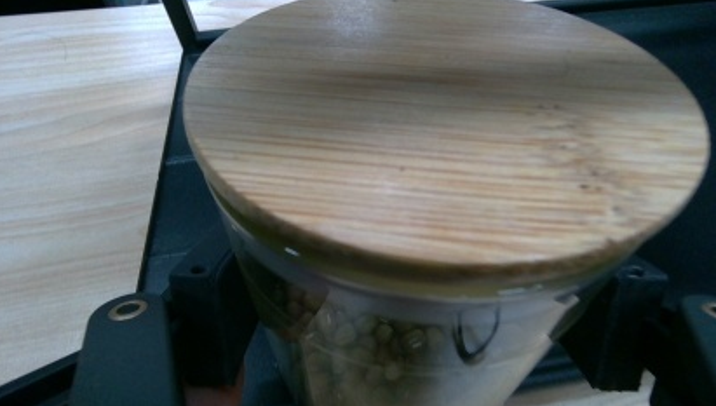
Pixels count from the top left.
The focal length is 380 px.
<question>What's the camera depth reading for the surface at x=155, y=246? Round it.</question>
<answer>6 in.</answer>
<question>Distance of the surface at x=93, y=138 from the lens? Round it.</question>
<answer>7 in.</answer>
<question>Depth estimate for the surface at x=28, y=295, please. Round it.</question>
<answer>5 in.</answer>
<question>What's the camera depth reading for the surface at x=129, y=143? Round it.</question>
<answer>7 in.</answer>
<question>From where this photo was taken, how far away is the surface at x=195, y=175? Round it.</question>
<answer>6 in.</answer>
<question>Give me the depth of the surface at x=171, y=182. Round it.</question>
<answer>6 in.</answer>
